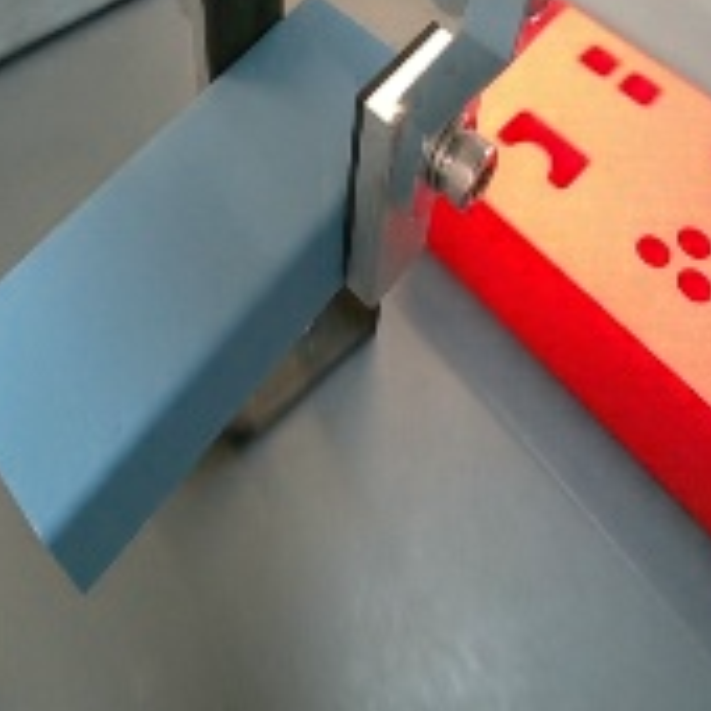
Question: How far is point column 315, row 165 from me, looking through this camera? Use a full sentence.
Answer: The image puts point column 315, row 165 at a depth of 0.136 m.

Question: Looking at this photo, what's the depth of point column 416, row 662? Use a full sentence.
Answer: Point column 416, row 662 has a depth from the camera of 0.274 m.

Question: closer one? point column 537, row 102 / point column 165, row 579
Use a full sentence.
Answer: Looking at point column 537, row 102 and point column 165, row 579, the camera sits closer to point column 165, row 579.

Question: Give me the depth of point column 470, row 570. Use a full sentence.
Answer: Looking through the camera, point column 470, row 570 is about 0.292 m away.

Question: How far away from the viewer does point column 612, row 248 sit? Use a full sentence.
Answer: Measured from the camera, point column 612, row 248 is 0.310 m away.

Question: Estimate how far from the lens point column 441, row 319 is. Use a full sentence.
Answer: In this image, the depth of point column 441, row 319 is roughly 0.351 m.

